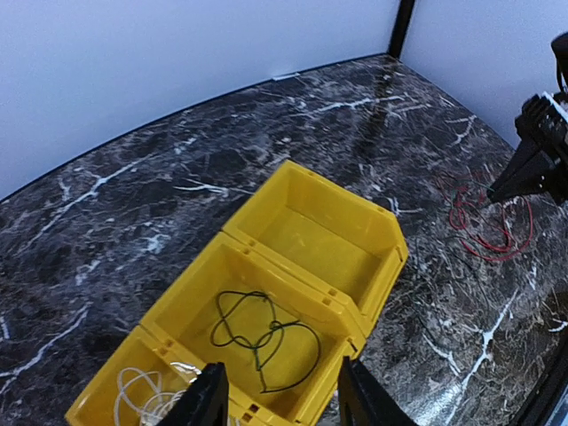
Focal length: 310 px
what length is the end yellow bin near column 338, row 241
Roughly is fine.
18 centimeters

